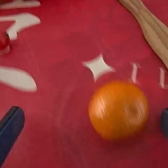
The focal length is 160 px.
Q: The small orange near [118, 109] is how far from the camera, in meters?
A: 0.087 m
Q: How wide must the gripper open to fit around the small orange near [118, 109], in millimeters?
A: 36 mm
